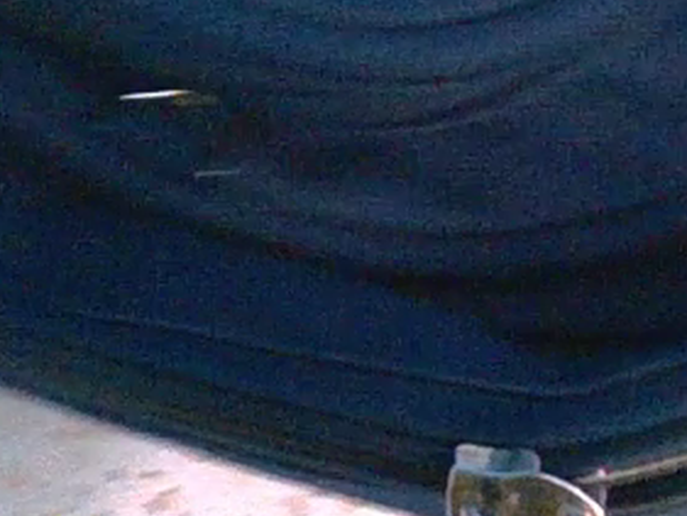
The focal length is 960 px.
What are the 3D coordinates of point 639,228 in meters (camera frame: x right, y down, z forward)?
(0.047, -0.005, 0.147)

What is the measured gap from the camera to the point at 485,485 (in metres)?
0.095

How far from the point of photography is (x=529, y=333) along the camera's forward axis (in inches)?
5.71

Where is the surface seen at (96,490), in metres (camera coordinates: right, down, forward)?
(-0.037, 0.036, 0.149)

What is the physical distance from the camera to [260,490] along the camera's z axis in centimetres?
15.4

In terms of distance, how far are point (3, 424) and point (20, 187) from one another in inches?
1.39

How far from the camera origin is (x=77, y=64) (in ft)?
0.480

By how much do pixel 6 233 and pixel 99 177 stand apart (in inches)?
0.58

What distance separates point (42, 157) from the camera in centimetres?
14.3

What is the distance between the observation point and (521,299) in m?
0.146

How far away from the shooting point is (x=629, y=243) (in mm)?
147

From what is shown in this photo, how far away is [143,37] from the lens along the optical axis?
14.4 centimetres

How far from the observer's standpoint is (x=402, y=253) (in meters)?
0.145

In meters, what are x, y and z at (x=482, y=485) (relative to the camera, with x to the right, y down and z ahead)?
(0.014, 0.023, 0.095)
